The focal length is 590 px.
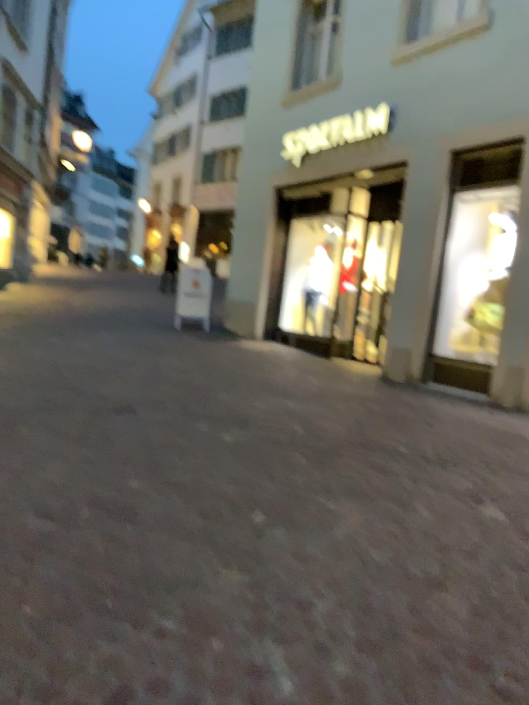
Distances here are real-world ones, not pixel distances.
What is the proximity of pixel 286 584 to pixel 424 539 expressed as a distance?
78 centimetres

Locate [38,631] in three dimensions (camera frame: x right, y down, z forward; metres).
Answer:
(-0.76, 0.97, 2.00)

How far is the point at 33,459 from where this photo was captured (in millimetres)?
3574

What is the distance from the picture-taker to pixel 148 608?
2.13 metres

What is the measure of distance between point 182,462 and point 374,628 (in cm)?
179

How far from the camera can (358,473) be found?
11.6 feet

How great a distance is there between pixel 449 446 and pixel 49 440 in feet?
8.97

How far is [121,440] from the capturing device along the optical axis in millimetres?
3938

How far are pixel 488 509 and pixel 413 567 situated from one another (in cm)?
81

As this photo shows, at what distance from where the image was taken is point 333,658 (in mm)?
1909

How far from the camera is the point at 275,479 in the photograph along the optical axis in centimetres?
341

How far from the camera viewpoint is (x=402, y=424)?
15.2 feet

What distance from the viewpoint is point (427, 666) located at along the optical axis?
6.18 feet

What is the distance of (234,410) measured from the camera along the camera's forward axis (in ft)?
15.4

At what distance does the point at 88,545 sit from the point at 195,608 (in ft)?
2.25

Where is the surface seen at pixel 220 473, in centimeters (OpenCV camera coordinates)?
(-25, 76, 346)

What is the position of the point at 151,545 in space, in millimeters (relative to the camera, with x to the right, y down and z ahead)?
(-493, 884, 2602)
